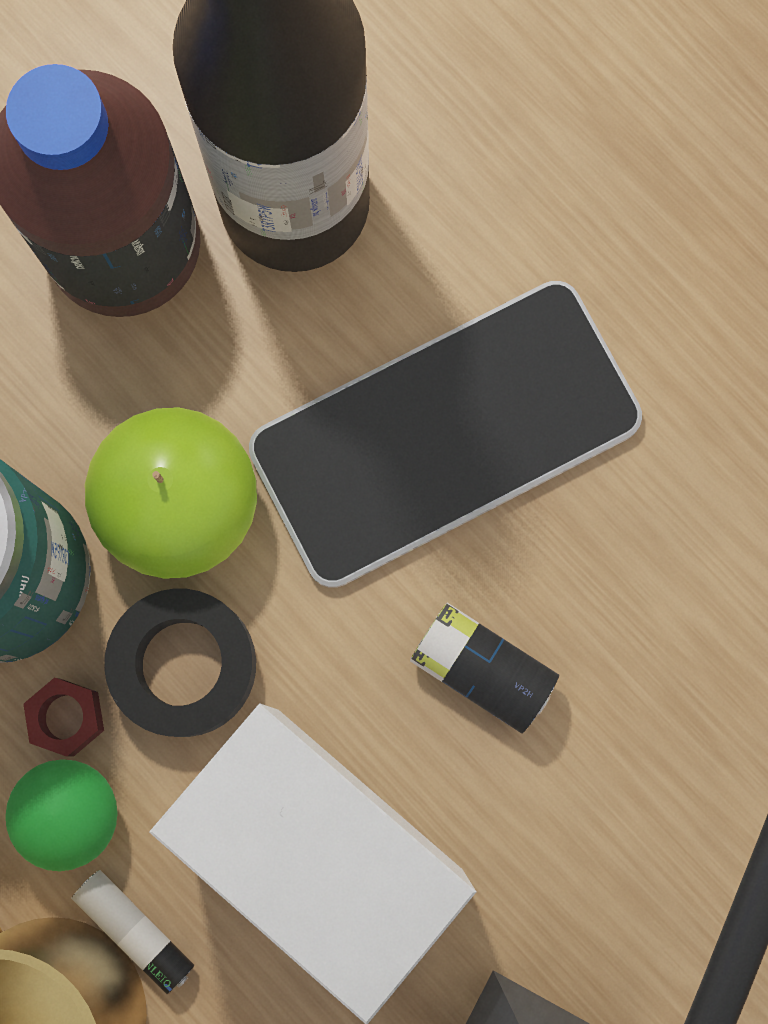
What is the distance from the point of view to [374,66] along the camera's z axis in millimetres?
630

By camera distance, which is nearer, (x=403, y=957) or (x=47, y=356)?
(x=403, y=957)

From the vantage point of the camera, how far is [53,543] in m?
0.53

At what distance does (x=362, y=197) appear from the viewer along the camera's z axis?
58.6 centimetres

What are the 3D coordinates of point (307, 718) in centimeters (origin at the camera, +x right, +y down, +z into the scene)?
(-2.9, 7.8, 59.1)

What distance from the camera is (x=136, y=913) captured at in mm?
570

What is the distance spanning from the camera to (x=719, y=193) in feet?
2.04

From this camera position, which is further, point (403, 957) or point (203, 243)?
point (203, 243)

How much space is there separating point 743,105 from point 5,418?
1.046 feet

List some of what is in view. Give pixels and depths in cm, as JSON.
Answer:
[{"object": "nut", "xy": [40, 709], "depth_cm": 58.0}]

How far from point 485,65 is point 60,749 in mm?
317

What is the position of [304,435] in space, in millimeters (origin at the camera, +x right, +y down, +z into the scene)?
(-31, -29, 599)

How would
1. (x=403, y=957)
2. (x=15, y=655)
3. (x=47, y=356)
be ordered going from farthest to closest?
(x=47, y=356), (x=15, y=655), (x=403, y=957)

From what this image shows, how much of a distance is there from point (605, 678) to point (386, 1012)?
0.486 feet

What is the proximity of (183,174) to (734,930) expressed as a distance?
1.452 ft

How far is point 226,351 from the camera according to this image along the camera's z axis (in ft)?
2.01

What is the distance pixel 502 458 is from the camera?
597mm

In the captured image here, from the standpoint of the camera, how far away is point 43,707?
1.913 feet
